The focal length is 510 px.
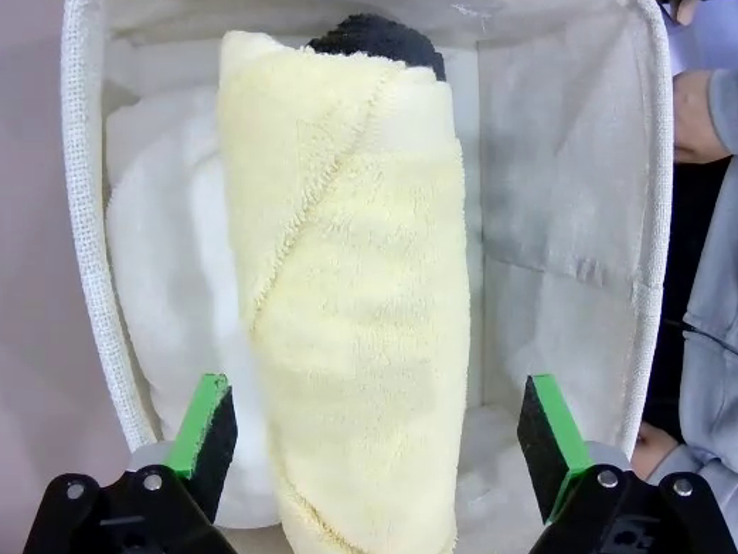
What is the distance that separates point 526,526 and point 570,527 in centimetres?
20.2

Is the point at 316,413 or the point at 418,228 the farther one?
the point at 316,413

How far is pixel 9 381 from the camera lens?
0.240m

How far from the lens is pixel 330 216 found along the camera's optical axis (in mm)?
140

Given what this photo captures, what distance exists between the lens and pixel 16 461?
0.819 ft

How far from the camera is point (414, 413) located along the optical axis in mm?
170

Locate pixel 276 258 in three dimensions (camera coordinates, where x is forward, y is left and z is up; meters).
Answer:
(0.147, 0.027, 0.005)

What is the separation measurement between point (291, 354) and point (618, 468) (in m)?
0.101

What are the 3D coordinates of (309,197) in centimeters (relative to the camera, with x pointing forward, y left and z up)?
(13.8, 1.6, 2.1)

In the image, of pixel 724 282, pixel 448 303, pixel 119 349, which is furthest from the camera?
pixel 724 282

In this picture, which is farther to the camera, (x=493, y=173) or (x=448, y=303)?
(x=493, y=173)

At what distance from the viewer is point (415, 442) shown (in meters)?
0.174

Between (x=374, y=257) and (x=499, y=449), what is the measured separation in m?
0.217

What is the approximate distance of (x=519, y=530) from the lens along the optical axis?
0.251 metres

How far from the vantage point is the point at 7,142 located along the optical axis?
213mm

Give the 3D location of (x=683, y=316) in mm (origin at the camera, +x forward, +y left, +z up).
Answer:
(447, -313, -41)

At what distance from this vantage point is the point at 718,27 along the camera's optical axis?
1.316m

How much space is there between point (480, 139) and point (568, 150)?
0.067m

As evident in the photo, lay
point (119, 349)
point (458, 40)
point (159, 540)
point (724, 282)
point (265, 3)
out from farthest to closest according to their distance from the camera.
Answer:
point (724, 282) > point (458, 40) > point (265, 3) > point (119, 349) > point (159, 540)

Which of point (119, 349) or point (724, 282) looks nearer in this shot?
point (119, 349)

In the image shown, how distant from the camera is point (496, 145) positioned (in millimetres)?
288

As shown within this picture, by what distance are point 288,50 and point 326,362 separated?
0.310ft

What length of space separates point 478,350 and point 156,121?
24.0 cm
